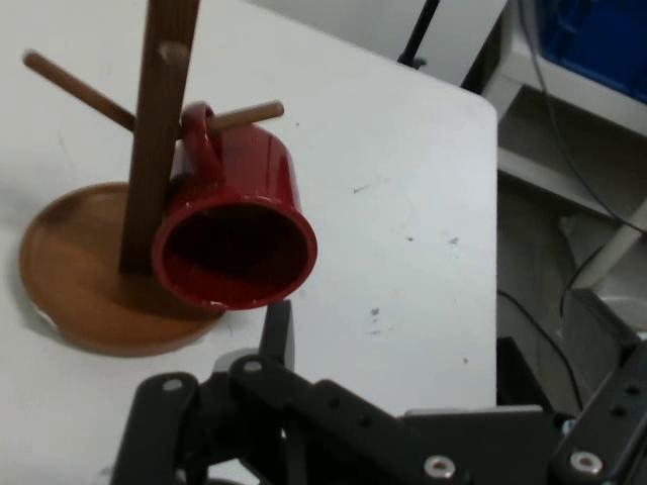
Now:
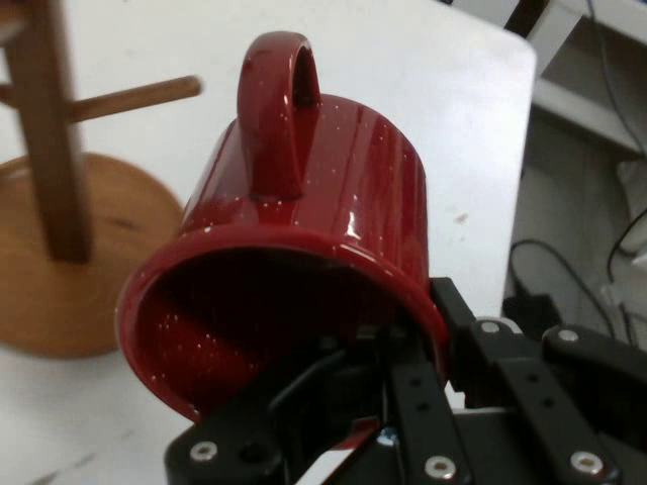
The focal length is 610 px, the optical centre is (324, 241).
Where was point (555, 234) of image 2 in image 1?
[511, 284]
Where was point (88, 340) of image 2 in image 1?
[162, 336]
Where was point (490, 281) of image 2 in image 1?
[485, 292]
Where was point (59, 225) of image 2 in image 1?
[141, 235]
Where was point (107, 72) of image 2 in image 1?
hidden
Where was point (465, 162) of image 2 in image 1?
[451, 196]
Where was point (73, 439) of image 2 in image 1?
hidden
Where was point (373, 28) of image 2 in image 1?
[361, 90]
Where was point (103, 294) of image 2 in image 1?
[169, 299]
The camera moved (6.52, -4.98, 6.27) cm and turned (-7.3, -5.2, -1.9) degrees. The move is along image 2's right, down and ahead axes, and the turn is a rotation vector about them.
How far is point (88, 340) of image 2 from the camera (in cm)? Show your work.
Same point in image 1: (162, 336)
Lens distortion: small
With the camera's turn undone = (162, 336) rotated by (7.3, 5.2, 1.9) degrees = (220, 252)
Disparity in x = 220 - 88 = 132 px
Pixels from centre = 220 - 324 = -104 px
Depth = (focal length * move right - pixels from centre * move ahead) / disparity = (610 * 6.52 - (-104) * 6.27) / 132 = (3977.2 - (-652.08)) / 132 = 4629.28 / 132 = 35.1 cm
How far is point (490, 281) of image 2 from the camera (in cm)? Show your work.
Same point in image 1: (485, 292)
Lens distortion: small
With the camera's turn undone = (485, 292) rotated by (7.3, 5.2, 1.9) degrees = (545, 221)
Disparity in y = 221 - 281 = -60 px
Pixels from centre = 221 - 241 = -20 px
Depth = (focal length * move down - pixels from centre * move ahead) / disparity = (610 * (-4.98) - (-20) * 6.27) / (-60) = (-3037.8 - (-125.4)) / (-60) = -2912.4 / (-60) = 48.5 cm
